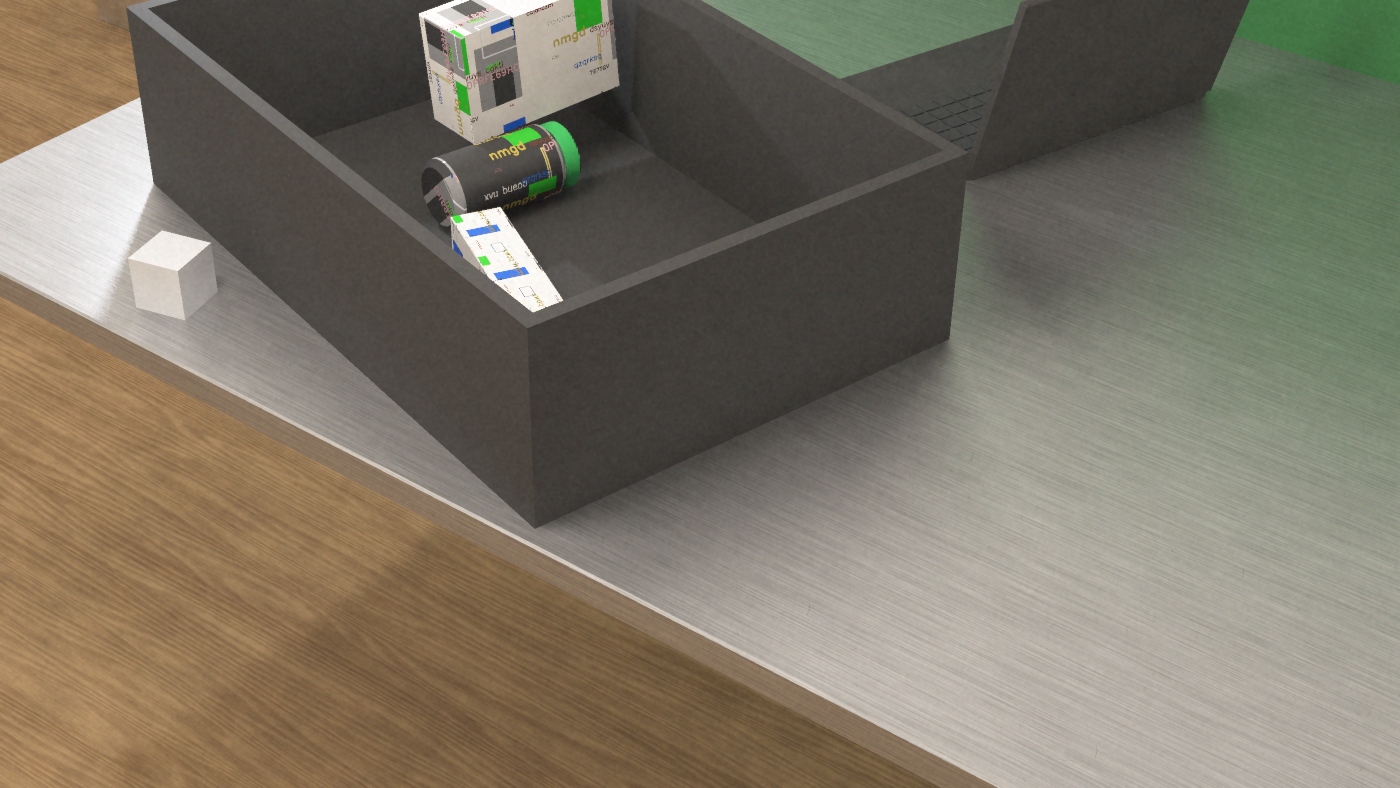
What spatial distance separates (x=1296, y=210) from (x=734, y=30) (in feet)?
1.739

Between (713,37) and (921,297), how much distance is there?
12.24 inches

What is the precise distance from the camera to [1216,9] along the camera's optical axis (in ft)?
6.247

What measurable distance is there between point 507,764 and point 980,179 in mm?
861

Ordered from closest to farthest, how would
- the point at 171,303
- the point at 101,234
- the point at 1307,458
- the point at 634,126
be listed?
1. the point at 1307,458
2. the point at 171,303
3. the point at 101,234
4. the point at 634,126

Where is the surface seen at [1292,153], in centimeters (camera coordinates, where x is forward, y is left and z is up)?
(192.2, -54.8, 22.3)

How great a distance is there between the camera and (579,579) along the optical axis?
4.693 ft

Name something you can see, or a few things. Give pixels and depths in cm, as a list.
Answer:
- box (515, 60): 176.3 cm
- laptop (1059, 75): 182.9 cm

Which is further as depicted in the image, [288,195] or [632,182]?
[632,182]

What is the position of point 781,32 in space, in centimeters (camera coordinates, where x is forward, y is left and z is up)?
(211.0, -8.3, 36.7)

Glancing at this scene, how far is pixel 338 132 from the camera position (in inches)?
75.47

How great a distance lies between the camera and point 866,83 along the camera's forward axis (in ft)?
6.547

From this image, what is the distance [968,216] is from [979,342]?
0.645 feet

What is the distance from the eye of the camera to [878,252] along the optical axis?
61.15 inches

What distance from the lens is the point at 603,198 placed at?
182.8 centimetres

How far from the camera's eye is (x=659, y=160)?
1885 millimetres

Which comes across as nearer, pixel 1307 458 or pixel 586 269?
pixel 1307 458

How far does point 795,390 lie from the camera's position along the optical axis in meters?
1.570
